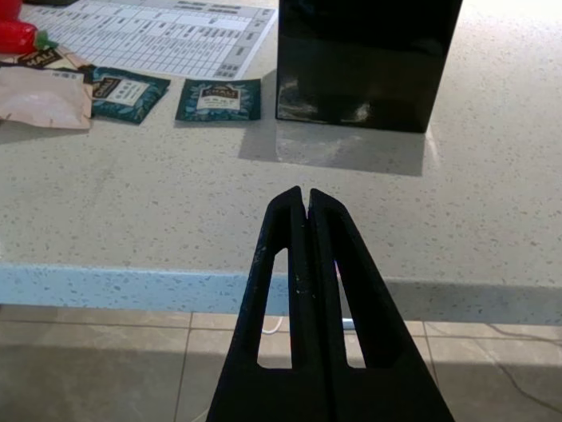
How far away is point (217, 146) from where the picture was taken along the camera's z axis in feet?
1.44

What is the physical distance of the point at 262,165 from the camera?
422 mm

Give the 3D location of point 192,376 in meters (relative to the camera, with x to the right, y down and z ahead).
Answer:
(-0.228, 0.425, 1.313)

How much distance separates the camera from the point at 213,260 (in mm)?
337

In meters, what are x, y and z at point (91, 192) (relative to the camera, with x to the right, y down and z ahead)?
(-0.142, -0.014, 0.385)

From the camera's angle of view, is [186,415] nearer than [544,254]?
No

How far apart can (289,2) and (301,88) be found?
0.07 metres

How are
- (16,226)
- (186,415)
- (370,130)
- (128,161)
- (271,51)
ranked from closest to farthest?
(16,226) < (128,161) < (370,130) < (271,51) < (186,415)

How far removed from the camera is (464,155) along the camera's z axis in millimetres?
446

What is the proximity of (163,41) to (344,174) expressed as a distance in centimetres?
31.7

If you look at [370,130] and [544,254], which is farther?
[370,130]

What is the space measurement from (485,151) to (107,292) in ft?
1.08

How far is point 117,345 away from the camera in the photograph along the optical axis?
4.488 ft

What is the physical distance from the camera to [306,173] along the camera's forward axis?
41.4cm

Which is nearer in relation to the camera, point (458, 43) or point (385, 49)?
point (385, 49)

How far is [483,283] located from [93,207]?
272mm

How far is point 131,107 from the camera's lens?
0.47 metres

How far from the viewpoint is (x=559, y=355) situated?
1.37 metres

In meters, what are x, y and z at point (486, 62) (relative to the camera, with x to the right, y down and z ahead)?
(0.226, -0.163, 0.586)

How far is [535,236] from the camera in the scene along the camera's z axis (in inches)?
14.58

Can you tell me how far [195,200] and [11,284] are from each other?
138mm

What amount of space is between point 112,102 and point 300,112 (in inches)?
6.78

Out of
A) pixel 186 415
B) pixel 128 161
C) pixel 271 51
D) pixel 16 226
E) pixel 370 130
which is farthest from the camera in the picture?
pixel 186 415
